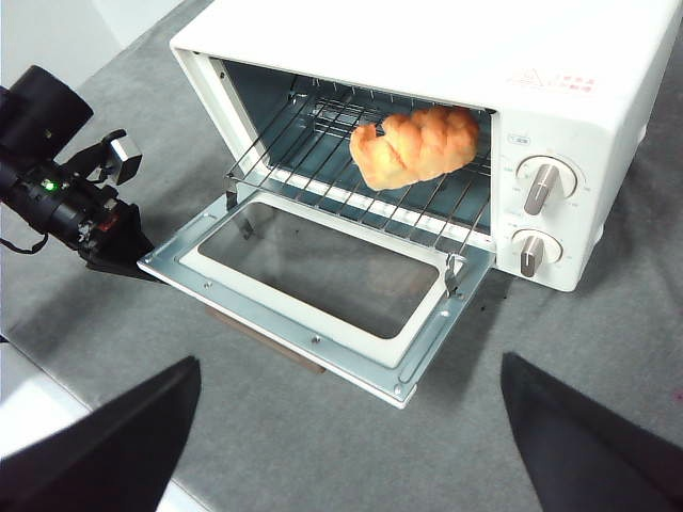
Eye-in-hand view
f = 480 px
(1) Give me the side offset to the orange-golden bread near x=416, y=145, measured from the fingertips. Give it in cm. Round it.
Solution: Just about 5 cm to the right.
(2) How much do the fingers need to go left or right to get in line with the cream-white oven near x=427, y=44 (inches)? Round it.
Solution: That's 2 in to the right.
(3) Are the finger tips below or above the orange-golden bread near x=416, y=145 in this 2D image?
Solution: In the 2D image, the finger tips are below the orange-golden bread near x=416, y=145.
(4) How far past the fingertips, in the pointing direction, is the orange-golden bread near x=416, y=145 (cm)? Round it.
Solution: It's 29 cm.
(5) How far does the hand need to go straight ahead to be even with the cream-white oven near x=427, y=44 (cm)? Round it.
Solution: About 26 cm along the axis.
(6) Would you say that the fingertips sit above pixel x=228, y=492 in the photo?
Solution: Yes.
